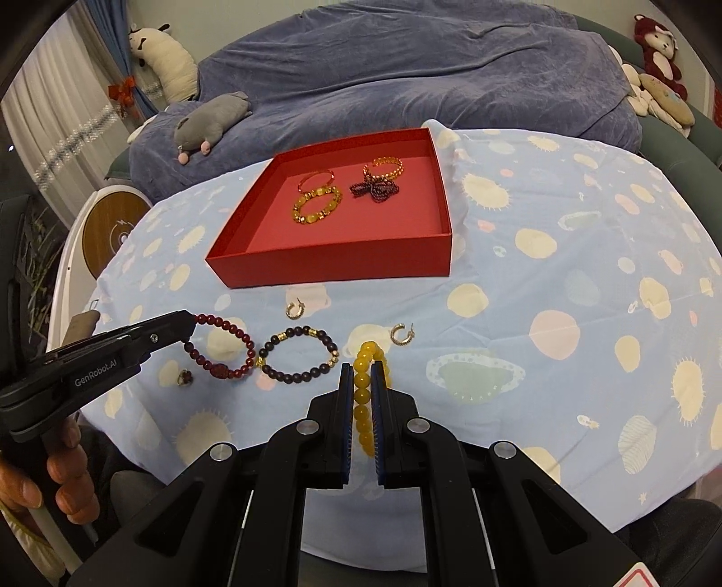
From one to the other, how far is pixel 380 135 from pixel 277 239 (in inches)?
8.30

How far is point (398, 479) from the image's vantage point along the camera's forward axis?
6.1 cm

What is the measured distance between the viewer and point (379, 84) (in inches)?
33.34

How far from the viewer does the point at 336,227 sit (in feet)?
1.029

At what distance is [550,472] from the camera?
0.129m

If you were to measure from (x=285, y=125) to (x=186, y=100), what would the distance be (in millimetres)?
959

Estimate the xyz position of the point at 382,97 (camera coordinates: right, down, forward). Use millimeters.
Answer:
(68, -700, 761)

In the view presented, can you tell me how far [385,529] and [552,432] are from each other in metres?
0.130

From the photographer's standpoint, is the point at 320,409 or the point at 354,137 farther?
the point at 354,137

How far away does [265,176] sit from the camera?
1.188 ft

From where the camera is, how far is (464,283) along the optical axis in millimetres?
231

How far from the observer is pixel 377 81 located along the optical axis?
929 mm

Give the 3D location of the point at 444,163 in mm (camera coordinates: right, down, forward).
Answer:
(114, -195, 343)

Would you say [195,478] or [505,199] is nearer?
[195,478]

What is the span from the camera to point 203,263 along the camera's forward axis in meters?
0.343

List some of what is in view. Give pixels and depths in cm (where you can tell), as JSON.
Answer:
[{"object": "yellow bead bracelet", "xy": [363, 398]}, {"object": "cloth", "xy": [226, 348], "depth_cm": 25.0}]

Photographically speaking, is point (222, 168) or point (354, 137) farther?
point (222, 168)

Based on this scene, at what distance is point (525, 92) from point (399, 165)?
2.598ft
